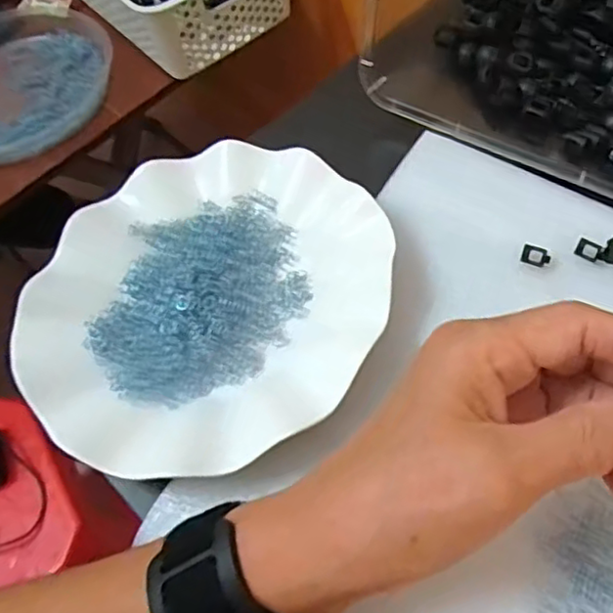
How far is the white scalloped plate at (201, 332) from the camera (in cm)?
32.9
